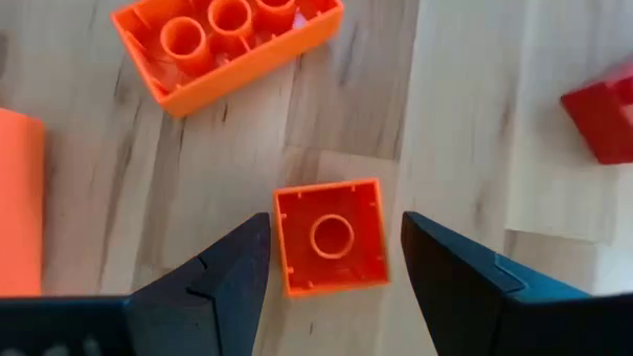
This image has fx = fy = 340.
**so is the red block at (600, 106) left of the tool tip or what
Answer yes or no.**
No

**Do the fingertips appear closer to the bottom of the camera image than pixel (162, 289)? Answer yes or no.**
No

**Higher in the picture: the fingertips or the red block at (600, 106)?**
The red block at (600, 106)

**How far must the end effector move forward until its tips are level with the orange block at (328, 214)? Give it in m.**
0.009 meters

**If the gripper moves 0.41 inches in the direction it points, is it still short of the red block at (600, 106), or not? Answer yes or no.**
Yes

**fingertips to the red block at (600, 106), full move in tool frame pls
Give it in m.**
0.094 meters right, then 0.034 meters up, then 0.025 meters forward

